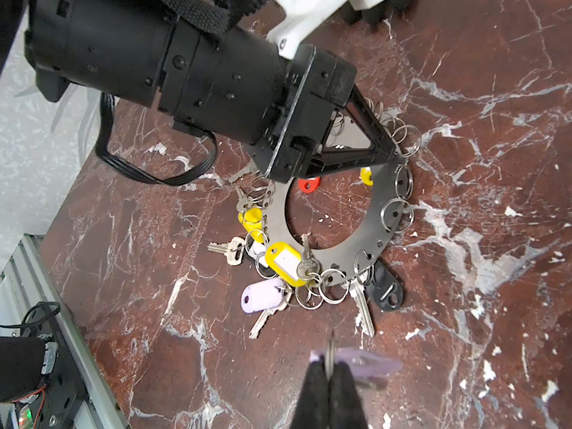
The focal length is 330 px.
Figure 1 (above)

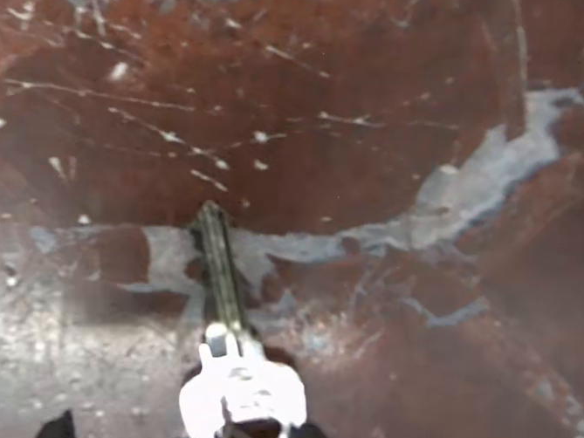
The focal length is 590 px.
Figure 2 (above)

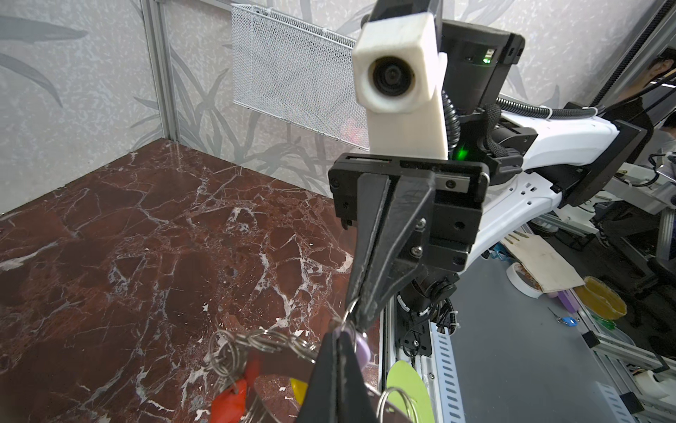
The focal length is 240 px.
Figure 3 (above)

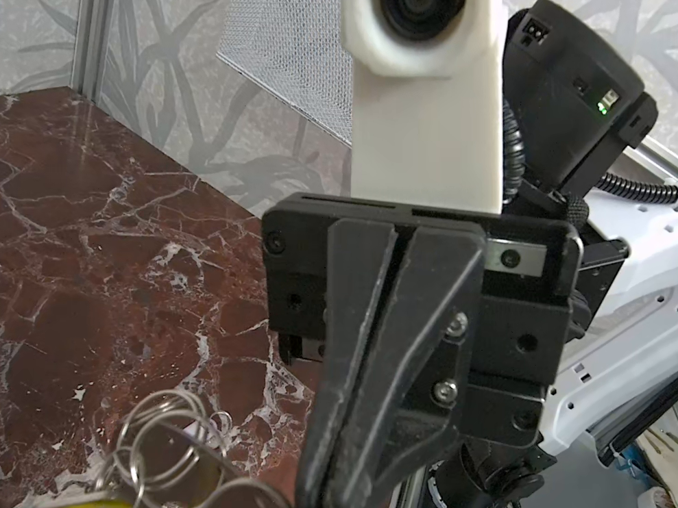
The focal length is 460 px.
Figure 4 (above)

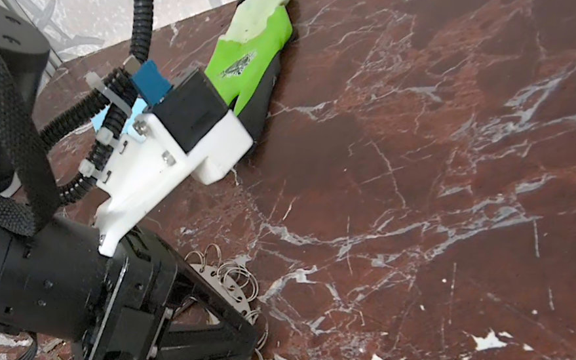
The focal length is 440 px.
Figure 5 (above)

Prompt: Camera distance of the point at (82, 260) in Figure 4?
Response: 529 mm

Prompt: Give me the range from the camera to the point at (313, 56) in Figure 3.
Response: 549 mm

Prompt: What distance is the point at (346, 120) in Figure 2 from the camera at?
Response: 118 mm

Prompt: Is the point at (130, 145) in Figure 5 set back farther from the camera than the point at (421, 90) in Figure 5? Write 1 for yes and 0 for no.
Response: 0

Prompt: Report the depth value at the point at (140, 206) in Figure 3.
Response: 510 mm

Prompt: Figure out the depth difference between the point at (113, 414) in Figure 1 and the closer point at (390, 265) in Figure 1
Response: 141 mm

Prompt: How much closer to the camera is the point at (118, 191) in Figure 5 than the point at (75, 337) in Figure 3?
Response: 126 mm

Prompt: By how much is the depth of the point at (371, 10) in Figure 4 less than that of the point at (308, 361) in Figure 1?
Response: 130 mm

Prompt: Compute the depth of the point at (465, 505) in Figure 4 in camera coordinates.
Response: 459 mm

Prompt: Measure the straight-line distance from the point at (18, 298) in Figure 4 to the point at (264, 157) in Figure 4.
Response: 426 mm

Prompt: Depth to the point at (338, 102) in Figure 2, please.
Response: 116 mm

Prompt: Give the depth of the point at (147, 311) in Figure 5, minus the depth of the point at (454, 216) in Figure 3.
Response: 35 mm

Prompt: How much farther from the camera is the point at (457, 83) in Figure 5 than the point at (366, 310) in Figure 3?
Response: 256 mm

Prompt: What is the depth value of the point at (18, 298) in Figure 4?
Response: 457 mm

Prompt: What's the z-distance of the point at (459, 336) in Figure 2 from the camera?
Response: 138 mm

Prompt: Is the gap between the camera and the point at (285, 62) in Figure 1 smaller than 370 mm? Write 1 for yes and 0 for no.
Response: 1

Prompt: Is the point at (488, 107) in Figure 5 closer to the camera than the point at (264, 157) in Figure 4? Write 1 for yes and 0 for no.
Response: 1

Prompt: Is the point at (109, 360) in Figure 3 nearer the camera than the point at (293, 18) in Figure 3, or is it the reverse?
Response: the point at (109, 360) in Figure 3

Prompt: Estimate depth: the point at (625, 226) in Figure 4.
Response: 279 mm

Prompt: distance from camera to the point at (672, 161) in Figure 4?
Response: 581 mm

